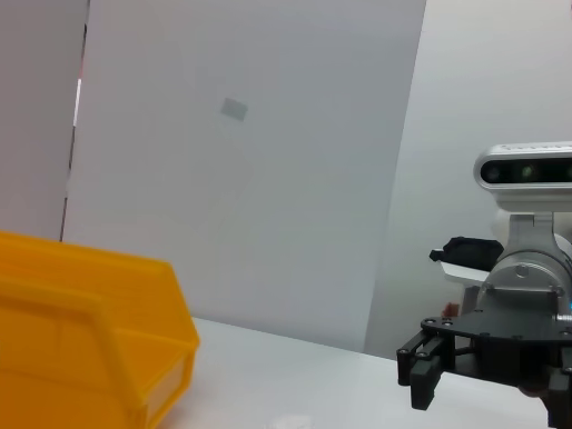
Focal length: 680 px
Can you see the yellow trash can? yes
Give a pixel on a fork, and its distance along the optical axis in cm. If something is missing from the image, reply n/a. n/a
